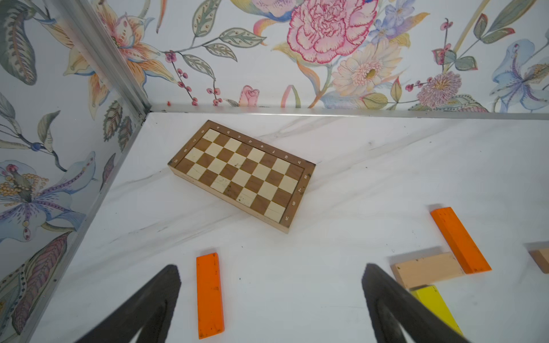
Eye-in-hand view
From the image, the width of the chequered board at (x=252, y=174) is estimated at 121 mm.
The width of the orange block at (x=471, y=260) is 33 mm.
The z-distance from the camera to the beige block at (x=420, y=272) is 265 mm.
